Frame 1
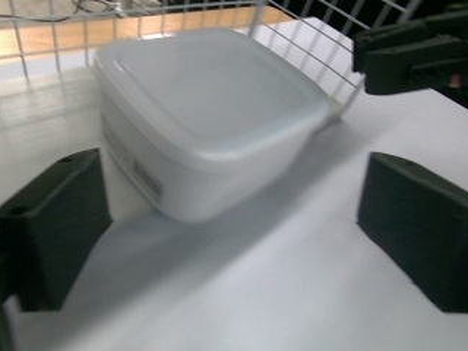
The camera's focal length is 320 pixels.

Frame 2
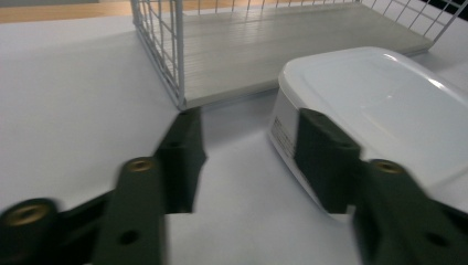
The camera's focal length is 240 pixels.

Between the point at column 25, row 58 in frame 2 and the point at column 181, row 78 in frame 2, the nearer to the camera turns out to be the point at column 181, row 78 in frame 2.
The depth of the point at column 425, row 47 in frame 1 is 16 cm.
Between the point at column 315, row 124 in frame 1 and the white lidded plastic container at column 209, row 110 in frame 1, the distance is 6 cm.
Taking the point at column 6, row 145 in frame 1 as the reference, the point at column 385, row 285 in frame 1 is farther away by 3 cm.
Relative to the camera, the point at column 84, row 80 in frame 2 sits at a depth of 22 cm.
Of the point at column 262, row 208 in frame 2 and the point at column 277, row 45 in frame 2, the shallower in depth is the point at column 262, row 208 in frame 2.
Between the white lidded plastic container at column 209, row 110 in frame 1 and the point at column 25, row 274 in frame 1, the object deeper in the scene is the white lidded plastic container at column 209, row 110 in frame 1.
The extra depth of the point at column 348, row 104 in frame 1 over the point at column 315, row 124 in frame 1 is 16 cm.
